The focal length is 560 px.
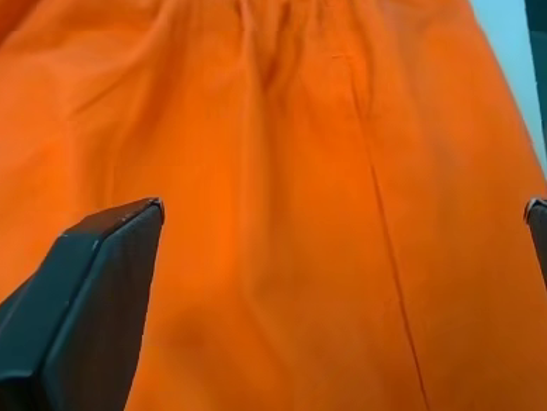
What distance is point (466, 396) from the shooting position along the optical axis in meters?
0.135

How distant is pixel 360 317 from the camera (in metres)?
0.150

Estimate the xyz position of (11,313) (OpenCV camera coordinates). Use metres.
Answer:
(-0.031, 0.013, 0.067)

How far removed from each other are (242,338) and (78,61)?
13.1cm

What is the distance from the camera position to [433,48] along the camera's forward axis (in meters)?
0.200

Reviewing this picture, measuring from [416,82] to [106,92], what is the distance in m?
0.110

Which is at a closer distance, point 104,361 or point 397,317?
point 104,361

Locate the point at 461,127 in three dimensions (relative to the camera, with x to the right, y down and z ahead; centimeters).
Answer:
(6.2, -2.6, 17.8)

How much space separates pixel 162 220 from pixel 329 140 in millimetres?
91

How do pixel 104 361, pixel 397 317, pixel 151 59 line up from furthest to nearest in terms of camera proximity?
pixel 151 59
pixel 397 317
pixel 104 361

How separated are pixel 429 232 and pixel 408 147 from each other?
0.102ft

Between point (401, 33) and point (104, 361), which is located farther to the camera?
point (401, 33)

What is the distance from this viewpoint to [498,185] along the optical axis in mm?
164

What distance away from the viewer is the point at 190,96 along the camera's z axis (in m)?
0.201

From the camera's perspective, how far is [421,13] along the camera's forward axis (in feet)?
0.699

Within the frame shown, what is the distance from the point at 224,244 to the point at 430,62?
3.94 inches

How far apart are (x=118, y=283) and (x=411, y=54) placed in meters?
0.155

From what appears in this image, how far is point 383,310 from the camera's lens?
0.492 ft

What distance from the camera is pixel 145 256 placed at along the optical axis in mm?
96

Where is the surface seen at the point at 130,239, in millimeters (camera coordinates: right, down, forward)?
(-22, 5, 87)

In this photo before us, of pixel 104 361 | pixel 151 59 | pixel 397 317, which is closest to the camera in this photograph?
pixel 104 361

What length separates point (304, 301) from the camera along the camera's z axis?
153 millimetres

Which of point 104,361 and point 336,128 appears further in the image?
point 336,128
